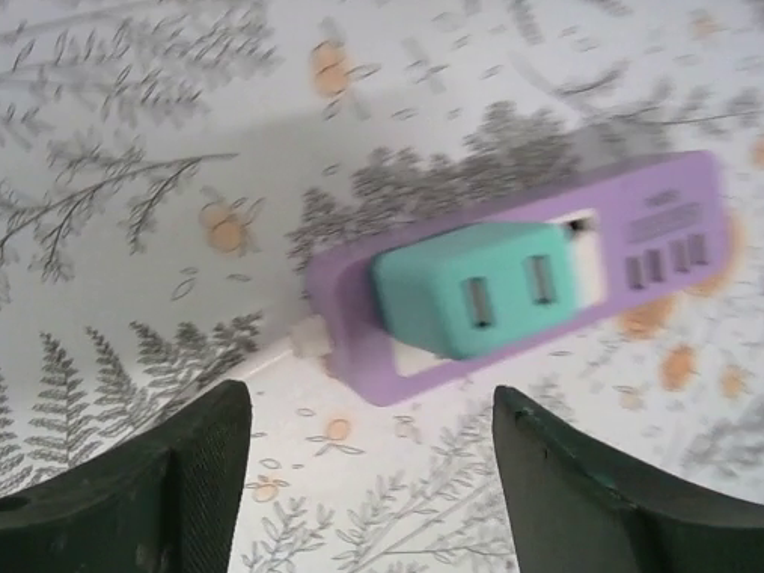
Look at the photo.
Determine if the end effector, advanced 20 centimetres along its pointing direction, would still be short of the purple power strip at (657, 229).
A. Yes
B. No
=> B. No
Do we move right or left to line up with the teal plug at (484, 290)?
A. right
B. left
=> A. right
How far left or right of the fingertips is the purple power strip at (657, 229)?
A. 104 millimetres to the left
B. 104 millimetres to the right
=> B. 104 millimetres to the right
